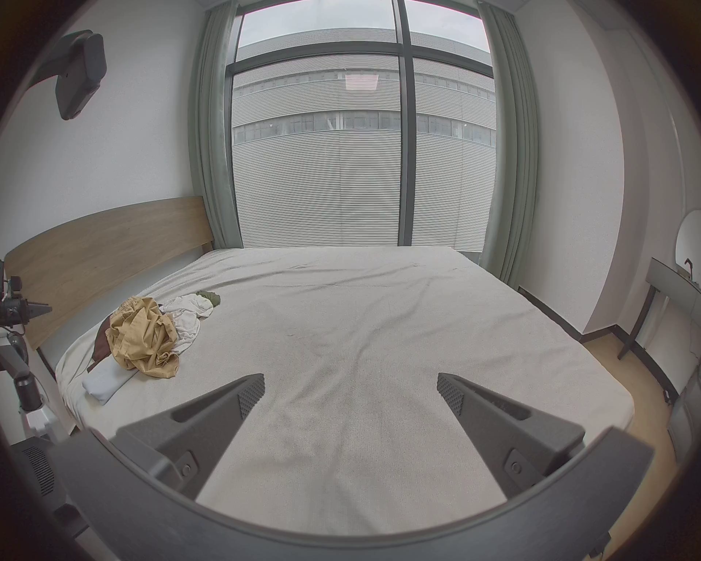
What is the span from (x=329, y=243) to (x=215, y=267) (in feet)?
2.849

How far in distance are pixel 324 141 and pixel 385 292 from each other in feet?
4.113

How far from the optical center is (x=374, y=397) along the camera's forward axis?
327 mm

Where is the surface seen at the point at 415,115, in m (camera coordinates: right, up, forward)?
(0.459, 1.158, 1.017)

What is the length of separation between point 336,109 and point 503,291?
161.6cm

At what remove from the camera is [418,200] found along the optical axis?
1310 mm

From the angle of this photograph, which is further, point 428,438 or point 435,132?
point 435,132

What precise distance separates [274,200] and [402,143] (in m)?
1.090

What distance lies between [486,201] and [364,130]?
1117 mm

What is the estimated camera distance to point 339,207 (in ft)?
4.674

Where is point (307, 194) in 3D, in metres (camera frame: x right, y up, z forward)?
(-0.325, 0.681, 1.378)

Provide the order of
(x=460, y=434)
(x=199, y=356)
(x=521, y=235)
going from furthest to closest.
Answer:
(x=521, y=235) > (x=199, y=356) > (x=460, y=434)

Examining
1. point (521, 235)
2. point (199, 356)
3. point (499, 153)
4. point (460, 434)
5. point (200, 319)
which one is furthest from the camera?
point (521, 235)

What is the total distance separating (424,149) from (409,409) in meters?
1.537

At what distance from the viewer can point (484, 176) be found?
118.8 centimetres

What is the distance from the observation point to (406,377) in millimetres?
363

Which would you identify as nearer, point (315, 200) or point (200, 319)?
point (200, 319)

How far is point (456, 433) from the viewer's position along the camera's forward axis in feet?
0.809

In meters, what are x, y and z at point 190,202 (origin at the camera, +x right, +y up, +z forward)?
(-1.206, 0.594, 1.097)

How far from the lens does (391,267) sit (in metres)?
0.955

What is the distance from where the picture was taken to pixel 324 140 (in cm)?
122.0

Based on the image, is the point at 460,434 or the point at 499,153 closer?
the point at 460,434

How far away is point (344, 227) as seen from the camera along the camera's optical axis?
58.35 inches
